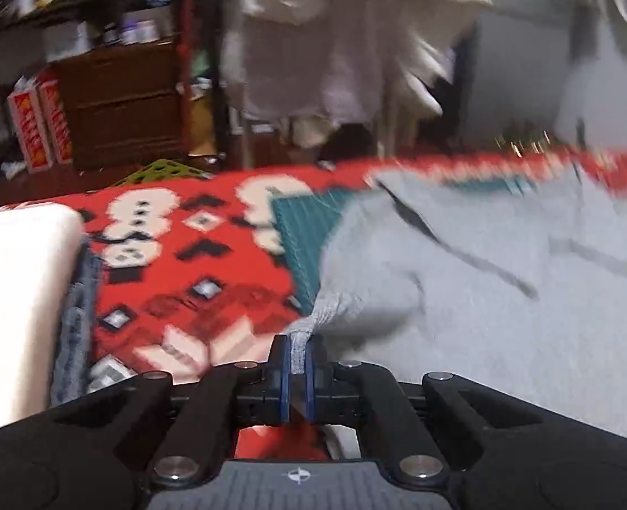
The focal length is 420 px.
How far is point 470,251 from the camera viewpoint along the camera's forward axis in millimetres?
315

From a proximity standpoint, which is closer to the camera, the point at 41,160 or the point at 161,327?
the point at 161,327

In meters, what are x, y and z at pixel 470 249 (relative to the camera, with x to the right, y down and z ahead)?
(0.125, -0.004, 0.316)

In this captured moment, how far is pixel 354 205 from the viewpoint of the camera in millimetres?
362

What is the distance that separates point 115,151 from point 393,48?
1203mm

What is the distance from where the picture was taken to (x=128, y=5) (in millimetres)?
1284

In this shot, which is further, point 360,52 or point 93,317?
point 360,52

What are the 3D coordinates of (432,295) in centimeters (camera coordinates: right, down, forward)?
(8.1, 2.8, 27.6)

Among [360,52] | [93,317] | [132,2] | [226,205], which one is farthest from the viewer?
[132,2]

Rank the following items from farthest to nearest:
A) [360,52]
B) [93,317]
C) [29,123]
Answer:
[29,123]
[360,52]
[93,317]

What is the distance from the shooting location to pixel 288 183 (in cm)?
41.1

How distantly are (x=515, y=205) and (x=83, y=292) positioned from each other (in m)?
0.377

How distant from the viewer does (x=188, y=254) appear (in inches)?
12.61

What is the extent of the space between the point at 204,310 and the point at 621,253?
0.375 m

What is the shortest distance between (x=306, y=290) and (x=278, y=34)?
2.102 feet

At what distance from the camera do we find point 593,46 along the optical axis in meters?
1.303

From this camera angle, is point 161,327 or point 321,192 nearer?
point 161,327

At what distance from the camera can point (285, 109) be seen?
851 millimetres

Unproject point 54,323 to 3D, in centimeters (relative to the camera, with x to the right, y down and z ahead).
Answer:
(-14.7, 4.0, 20.1)

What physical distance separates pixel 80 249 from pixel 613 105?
185.5 cm

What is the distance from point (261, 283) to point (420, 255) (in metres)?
0.123

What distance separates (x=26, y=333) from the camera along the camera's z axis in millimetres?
166

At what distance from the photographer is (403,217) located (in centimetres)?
35.1
